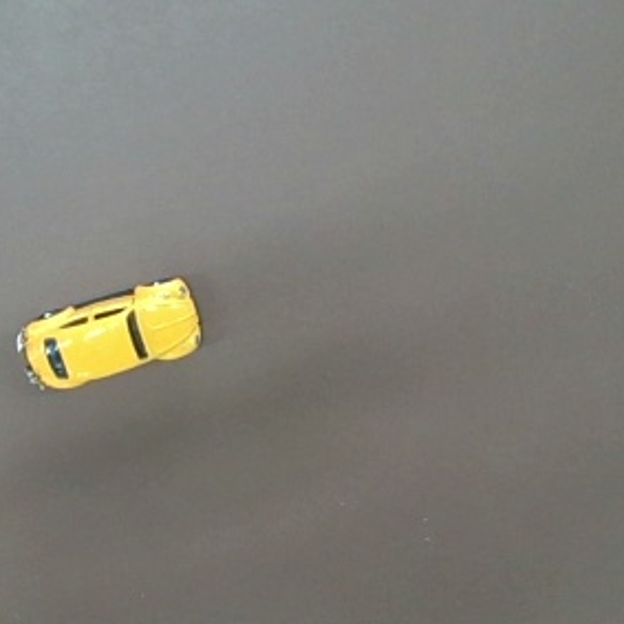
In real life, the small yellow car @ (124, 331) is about 10.8 cm long.
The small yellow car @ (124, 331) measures 4.5 cm across.
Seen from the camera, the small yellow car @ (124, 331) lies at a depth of 50.2 cm.
